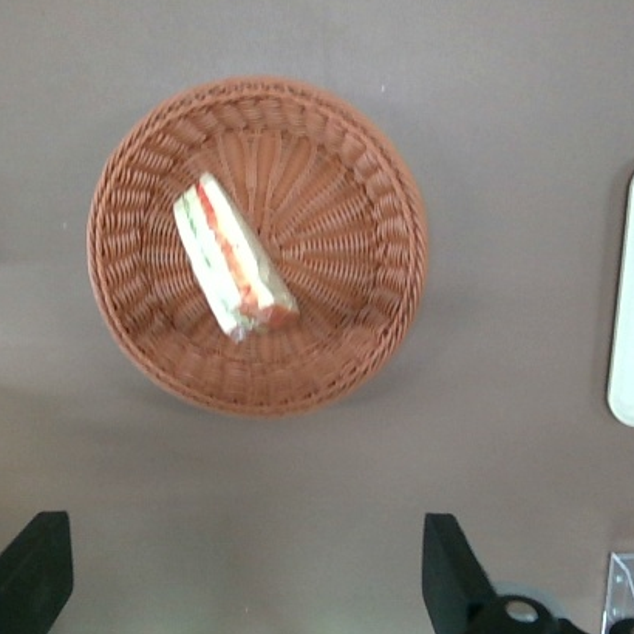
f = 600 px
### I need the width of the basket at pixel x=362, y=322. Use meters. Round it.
0.29 m

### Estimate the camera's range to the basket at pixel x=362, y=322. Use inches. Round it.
22 in

